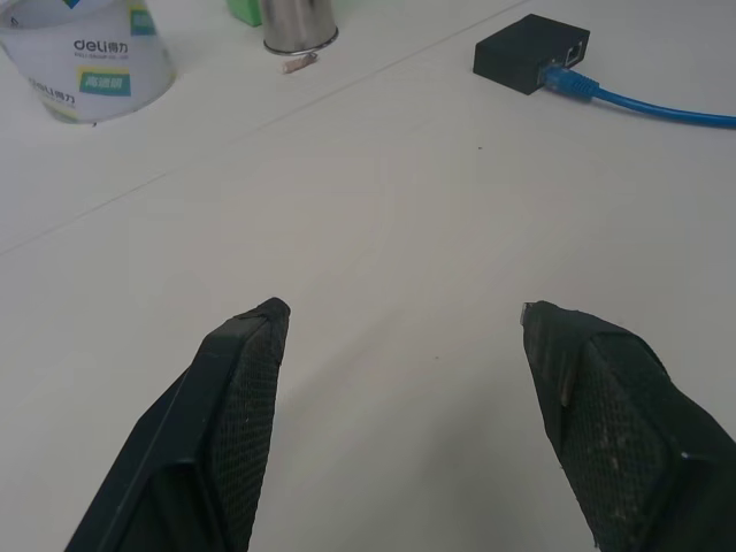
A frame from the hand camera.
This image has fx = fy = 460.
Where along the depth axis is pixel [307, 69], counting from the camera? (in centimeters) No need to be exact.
Its depth is about 33 centimeters.

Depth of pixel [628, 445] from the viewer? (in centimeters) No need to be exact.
6 centimeters, roughly.

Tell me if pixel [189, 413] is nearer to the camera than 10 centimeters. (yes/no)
yes

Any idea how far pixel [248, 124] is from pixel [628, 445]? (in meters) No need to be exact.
Roughly 0.28 meters in a straight line.

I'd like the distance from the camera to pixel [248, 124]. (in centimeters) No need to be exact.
29 centimeters, roughly.

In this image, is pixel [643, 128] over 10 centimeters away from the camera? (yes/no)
yes

